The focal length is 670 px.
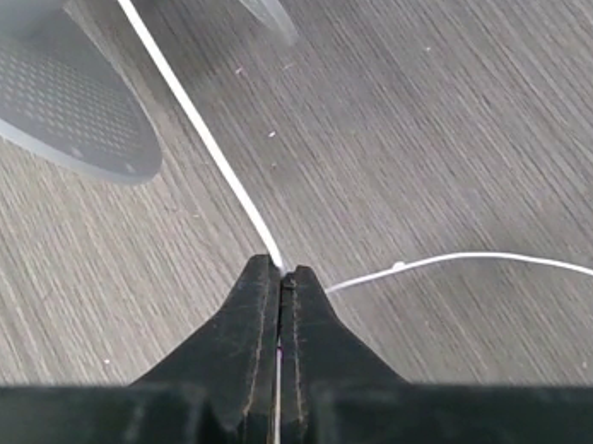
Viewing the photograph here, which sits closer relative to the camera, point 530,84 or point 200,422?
point 200,422

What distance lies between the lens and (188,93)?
0.308 m

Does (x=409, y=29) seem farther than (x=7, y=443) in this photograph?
Yes

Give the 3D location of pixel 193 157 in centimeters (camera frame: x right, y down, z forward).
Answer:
(-4.7, -2.9, 30.4)

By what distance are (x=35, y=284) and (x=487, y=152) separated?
0.212 metres

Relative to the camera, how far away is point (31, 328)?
30.7cm

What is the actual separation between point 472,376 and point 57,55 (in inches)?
7.71

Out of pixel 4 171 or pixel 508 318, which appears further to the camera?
pixel 4 171

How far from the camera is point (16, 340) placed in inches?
12.12

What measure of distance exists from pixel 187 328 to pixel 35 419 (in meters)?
0.265

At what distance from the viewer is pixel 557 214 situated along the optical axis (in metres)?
0.274

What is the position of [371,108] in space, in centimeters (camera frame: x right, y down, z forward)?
(3.3, -5.0, 29.2)

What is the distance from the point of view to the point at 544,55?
28.2cm

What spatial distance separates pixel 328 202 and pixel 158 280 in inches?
3.30

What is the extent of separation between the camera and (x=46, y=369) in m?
0.303

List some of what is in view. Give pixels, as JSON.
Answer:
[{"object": "cord", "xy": [159, 62]}]

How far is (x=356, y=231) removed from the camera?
0.287 meters

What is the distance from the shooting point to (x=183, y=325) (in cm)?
29.5
